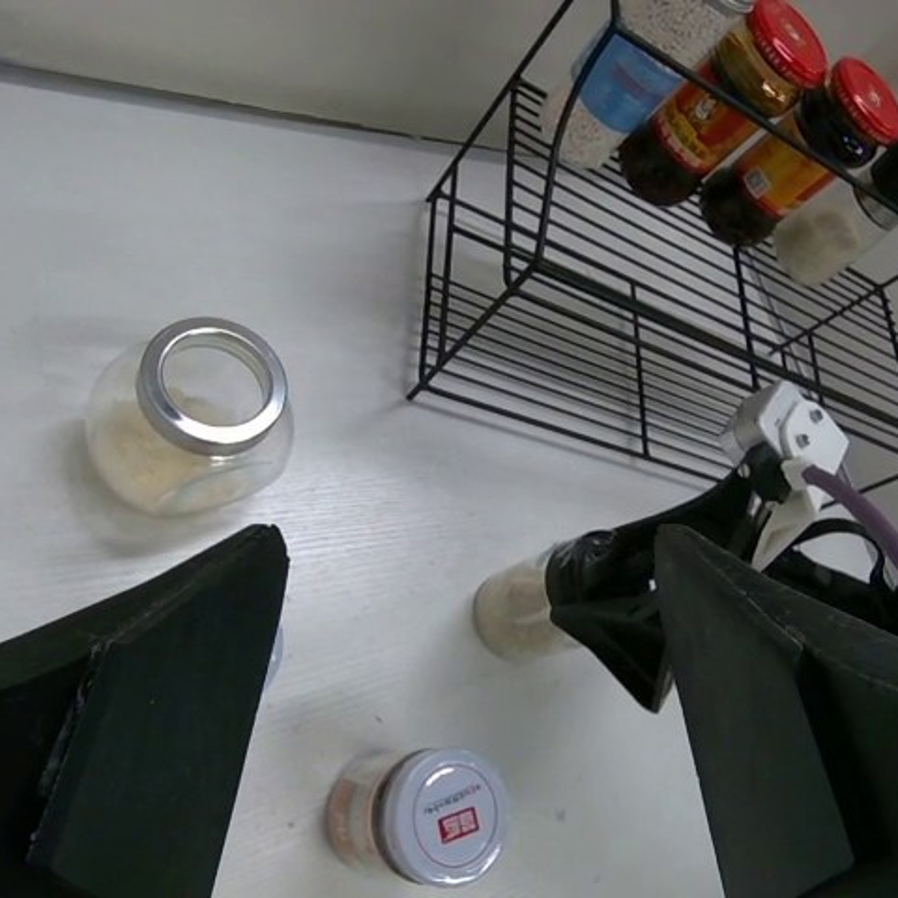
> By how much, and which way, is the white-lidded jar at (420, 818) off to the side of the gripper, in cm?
left by 3cm
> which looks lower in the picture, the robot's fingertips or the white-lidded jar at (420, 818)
the white-lidded jar at (420, 818)
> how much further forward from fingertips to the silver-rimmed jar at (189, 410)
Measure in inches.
approximately 6in
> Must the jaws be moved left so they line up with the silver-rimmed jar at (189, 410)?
yes
